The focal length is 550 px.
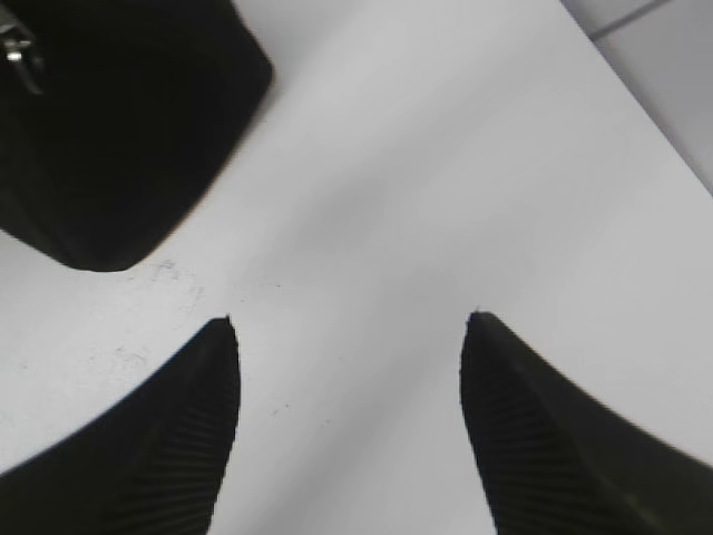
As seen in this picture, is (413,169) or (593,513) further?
(413,169)

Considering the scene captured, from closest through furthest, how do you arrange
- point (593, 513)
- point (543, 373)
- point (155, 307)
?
point (593, 513)
point (543, 373)
point (155, 307)

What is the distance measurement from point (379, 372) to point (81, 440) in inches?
12.02

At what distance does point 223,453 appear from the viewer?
0.107m

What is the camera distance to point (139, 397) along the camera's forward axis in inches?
3.35

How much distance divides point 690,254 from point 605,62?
14.9cm

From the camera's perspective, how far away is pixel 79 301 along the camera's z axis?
0.342 metres

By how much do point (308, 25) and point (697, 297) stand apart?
13.09 inches

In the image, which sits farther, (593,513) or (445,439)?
(445,439)

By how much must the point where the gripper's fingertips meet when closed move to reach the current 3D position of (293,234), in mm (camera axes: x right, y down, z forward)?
(-42, -34, 236)

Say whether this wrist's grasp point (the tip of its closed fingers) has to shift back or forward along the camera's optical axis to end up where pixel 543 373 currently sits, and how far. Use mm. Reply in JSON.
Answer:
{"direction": "back", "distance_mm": 28}

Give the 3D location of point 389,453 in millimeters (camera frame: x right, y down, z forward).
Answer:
(21, 140, 372)

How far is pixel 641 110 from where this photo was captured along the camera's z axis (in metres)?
0.384

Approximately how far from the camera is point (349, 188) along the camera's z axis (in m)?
0.361

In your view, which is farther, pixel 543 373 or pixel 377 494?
pixel 377 494

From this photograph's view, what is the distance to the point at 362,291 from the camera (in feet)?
1.197

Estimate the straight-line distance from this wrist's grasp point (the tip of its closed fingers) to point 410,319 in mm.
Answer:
253

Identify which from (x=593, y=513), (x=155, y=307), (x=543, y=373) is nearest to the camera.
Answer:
(x=593, y=513)

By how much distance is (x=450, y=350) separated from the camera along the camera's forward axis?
1.231ft

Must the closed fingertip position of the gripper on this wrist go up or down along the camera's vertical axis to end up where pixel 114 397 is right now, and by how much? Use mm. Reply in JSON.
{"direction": "down", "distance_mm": 69}

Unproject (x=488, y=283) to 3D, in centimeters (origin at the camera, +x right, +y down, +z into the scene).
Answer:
(8.9, 2.5, 37.7)

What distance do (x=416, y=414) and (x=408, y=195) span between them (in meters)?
0.149

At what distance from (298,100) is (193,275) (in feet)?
0.430

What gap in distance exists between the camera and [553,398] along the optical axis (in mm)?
86

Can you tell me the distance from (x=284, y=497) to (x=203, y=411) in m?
0.303

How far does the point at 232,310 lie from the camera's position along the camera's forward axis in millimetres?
354

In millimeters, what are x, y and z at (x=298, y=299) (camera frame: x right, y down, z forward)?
(-40, 34, 360)
